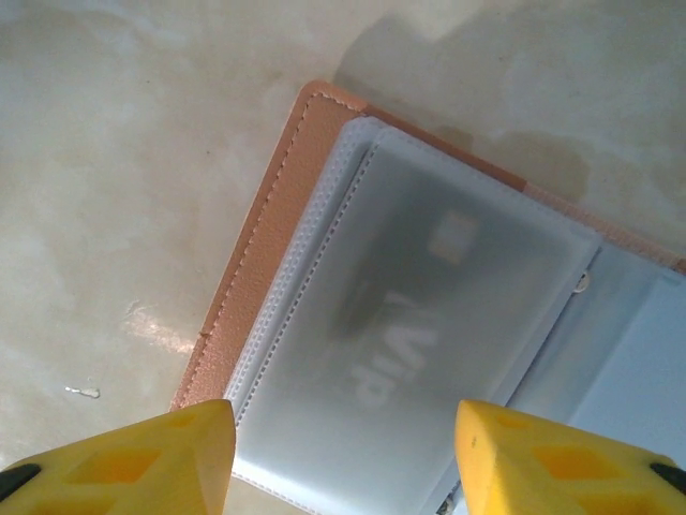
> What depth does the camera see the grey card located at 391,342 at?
approximately 10.4 centimetres
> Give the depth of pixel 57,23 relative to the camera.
approximately 10.2 centimetres
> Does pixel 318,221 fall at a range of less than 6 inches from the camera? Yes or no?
yes
